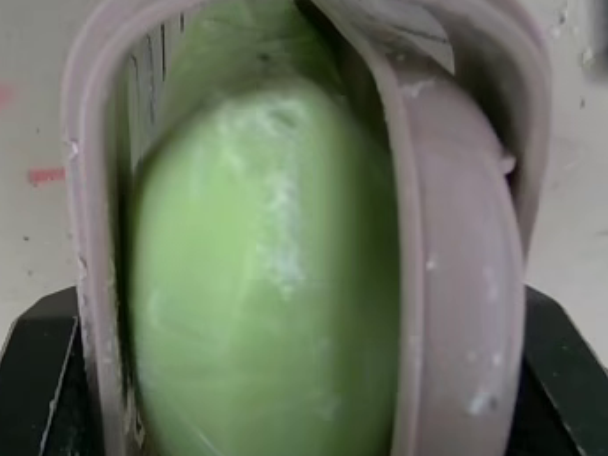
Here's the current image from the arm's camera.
From this vantage point, how far off is the soap at x=260, y=306? A rough figure will do. Write numbers in words.
Fifty-six millimetres.

Would you say the surface at x=144, y=301 lies more than 31 millimetres from where the camera is?
Yep.

distance from camera to the surface at x=395, y=384? A rough figure will do. Write numbers in words.
Sixty millimetres.

